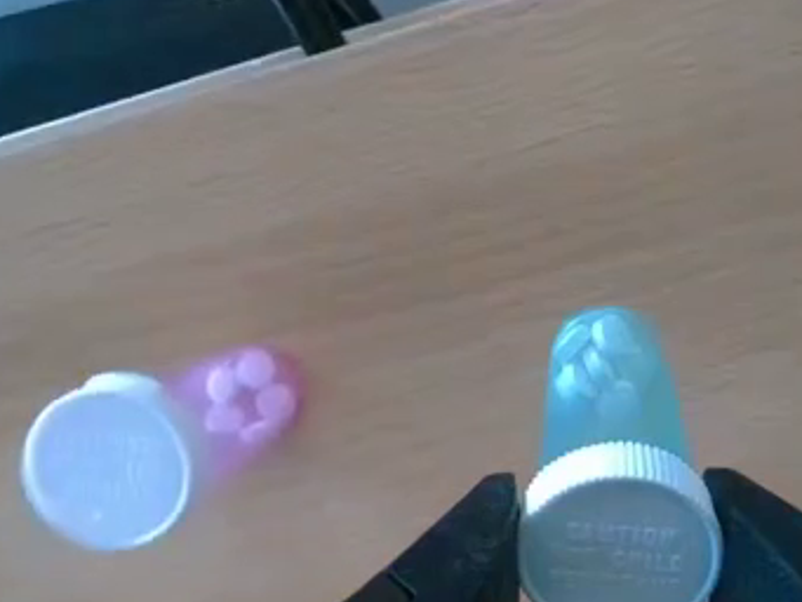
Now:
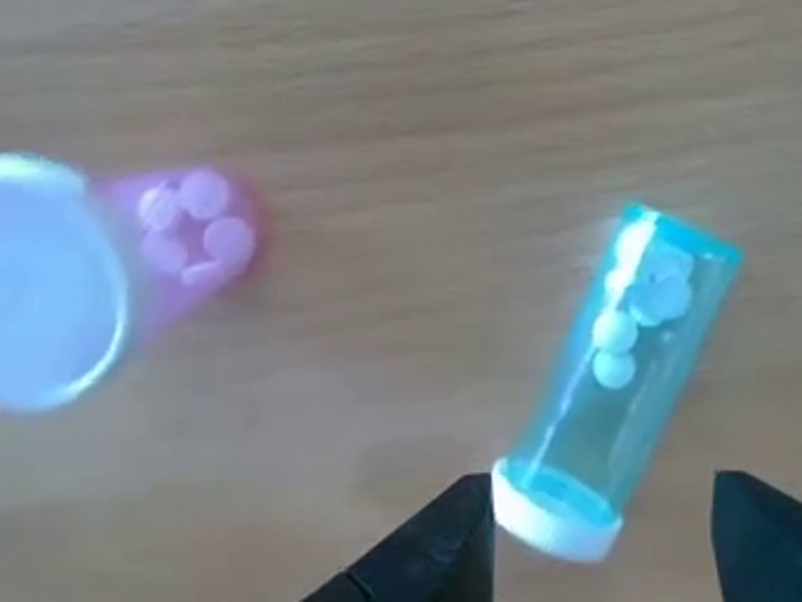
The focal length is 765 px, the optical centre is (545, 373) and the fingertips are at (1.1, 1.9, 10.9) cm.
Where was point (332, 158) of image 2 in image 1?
[352, 330]
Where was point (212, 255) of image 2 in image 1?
[264, 415]
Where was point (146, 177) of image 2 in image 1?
[212, 360]
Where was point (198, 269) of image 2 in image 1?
[253, 427]
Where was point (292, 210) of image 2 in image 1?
[323, 373]
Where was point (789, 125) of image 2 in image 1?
[718, 261]
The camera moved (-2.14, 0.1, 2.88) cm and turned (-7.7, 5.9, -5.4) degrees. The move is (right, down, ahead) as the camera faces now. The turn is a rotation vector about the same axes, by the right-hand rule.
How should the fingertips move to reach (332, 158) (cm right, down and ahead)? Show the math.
In image 1: (352, 330)
Lens distortion: small
With the camera's turn undone = (352, 330) rotated by (7.7, -5.9, 5.4) degrees = (271, 199)
Parallax in x = 271 - 332 = -61 px
Pixels from centre = 271 - 545 = -274 px
Depth = (focal length * move right - pixels from centre * move ahead) / parallax = (765 * (-2.14) - (-274) * 2.88) / (-61) = (-1637.1 - (-789.12)) / (-61) = -847.98 / (-61) = 13.9 cm
Right of the camera = (x - centre x) * depth / focal length = (332 - 545) * 13.9 / 765 = -3.9 cm
Down from the camera = (y - centre y) * depth / focal length = (158 - 373) * 13.9 / 765 = -3.9 cm
From the fingertips = (right, down, depth) - fingertips = (-3.9, -3.9, 13.9) - (1.1, 1.9, 10.9) = (-5.0, -5.8, 3.0) cm
Between the fingers? no
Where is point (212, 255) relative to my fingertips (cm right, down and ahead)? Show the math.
In image 1: (264, 415)
Lens distortion: small
With the camera's turn undone = (264, 415) rotated by (7.7, -5.9, 5.4) degrees = (171, 280)
Parallax in x = 171 - 212 = -41 px
Pixels from centre = 171 - 545 = -374 px
Depth = (focal length * move right - pixels from centre * move ahead) / parallax = (765 * (-2.14) - (-374) * 2.88) / (-41) = (-1637.1 - (-1077.12)) / (-41) = -559.98 / (-41) = 13.7 cm
Right of the camera = (x - centre x) * depth / focal length = (212 - 545) * 13.7 / 765 = -6.0 cm
Down from the camera = (y - centre y) * depth / focal length = (255 - 373) * 13.7 / 765 = -2.1 cm
From the fingertips = (right, down, depth) - fingertips = (-6.0, -2.1, 13.7) - (1.1, 1.9, 10.9) = (-7.1, -4.0, 2.8) cm
Between the fingers? no
